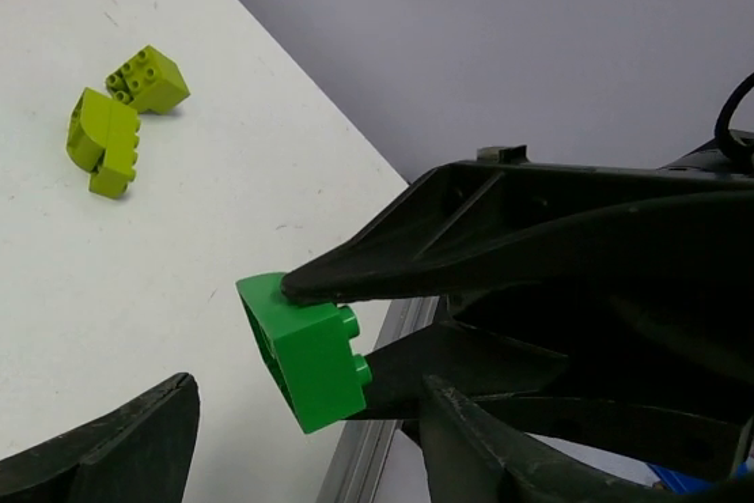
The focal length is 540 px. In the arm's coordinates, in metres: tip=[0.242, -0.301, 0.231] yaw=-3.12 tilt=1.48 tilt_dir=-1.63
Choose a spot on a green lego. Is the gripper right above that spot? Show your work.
Green lego: at (147, 83)
Spot straight below the gripper: (306, 385)
Offset right in the image ~ -0.032 m
Offset up in the image ~ 0.316 m
Image right, in the arm's axes = (cos(yaw), sin(yaw)) = (cos(-3.12), sin(-3.12)) = (-1.000, -0.022)
Image up, in the arm's axes = (-sin(yaw), cos(yaw)) = (0.022, -1.000)
Move = offset right * image right + offset up * image up = -0.032 * (-1.000, -0.022) + 0.316 * (0.022, -1.000) = (0.039, -0.315) m
Goal = tip + move = (0.242, -0.301) + (0.039, -0.315) = (0.281, -0.616) m
Length of the move = sqrt(0.039**2 + (-0.315)**2) = 0.317 m
Lined up (within 0.02 m)? 0.317 >= 0.02, so no
